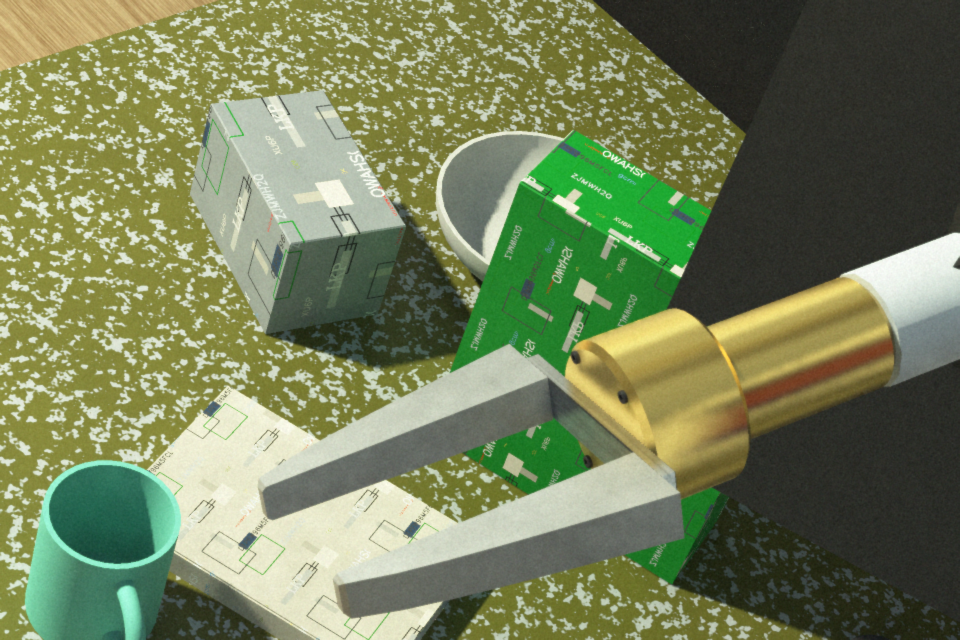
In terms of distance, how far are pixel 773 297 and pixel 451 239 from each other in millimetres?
356

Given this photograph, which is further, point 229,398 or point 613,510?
point 229,398

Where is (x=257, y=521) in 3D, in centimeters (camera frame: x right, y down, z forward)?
(-12.1, 10.9, 120.7)

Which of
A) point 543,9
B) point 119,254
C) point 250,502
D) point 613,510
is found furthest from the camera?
point 543,9

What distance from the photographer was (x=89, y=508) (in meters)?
1.154

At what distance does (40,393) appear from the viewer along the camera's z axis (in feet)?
4.110

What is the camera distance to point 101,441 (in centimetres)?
124.0

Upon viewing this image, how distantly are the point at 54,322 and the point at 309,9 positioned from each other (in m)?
0.369

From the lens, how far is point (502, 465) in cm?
129.2

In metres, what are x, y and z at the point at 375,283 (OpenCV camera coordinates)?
(-0.063, -0.022, 1.342)

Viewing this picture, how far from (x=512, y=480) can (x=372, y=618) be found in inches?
5.95

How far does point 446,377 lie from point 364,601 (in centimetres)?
12.4

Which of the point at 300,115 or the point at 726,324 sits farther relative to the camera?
the point at 300,115

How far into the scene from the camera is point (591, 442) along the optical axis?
795mm

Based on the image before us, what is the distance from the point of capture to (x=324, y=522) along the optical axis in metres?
1.219

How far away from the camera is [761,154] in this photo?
1.017 m

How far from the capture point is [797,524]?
113.7 centimetres

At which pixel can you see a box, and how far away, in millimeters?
(295, 210), 1298 millimeters
